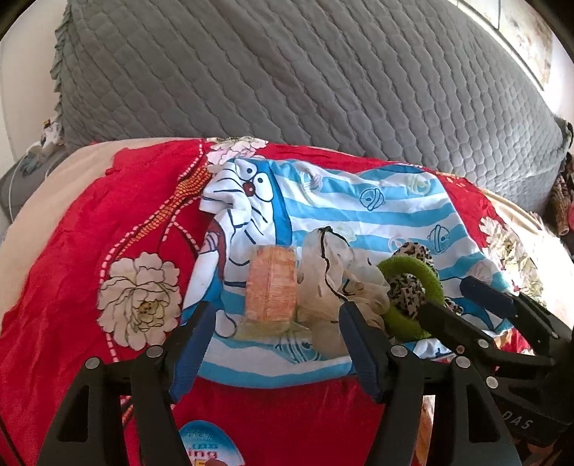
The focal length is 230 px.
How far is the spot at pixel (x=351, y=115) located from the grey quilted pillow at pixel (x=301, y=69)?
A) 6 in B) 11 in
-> A) 6 in
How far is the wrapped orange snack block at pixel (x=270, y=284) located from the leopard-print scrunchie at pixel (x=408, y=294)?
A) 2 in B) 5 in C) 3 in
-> B) 5 in
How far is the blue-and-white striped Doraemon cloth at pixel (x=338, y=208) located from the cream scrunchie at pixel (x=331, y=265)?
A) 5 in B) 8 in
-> A) 5 in
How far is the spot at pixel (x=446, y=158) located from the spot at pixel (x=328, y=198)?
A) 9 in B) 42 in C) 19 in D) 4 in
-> C) 19 in
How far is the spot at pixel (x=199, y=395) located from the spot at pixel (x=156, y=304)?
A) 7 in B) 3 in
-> B) 3 in
